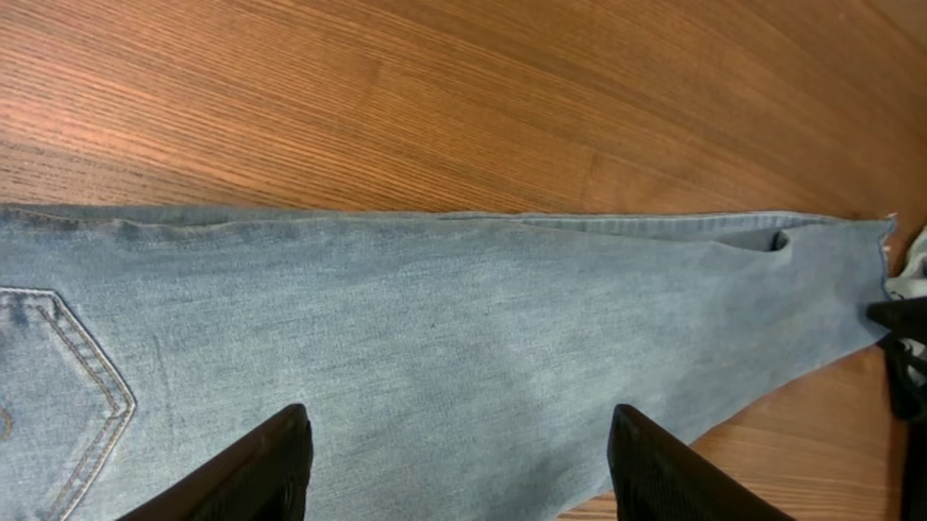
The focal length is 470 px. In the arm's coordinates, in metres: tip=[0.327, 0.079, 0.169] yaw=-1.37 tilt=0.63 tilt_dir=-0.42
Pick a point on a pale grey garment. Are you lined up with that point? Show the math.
Pale grey garment: at (458, 332)
Going straight down, the gripper lands at: (335, 332)
Error right in the image: about 0.077 m
Error up in the image: about -0.003 m
Image right, in the arm's axes = (cos(yaw), sin(yaw)) = (cos(-1.37), sin(-1.37)) = (0.199, -0.980)
Image up, in the arm's axes = (-sin(yaw), cos(yaw)) = (0.980, 0.199)
Move = error right * image right + error up * image up = 0.077 * (0.199, -0.980) + (-0.003) * (0.980, 0.199) = (0.012, -0.076) m
New position = tip + move = (0.327, 0.079) + (0.012, -0.076) = (0.339, 0.003) m
Length of the move = sqrt(0.012^2 + (-0.076)^2) = 0.077 m
Lined up (within 0.02 m)? 0.077 >= 0.02, so no
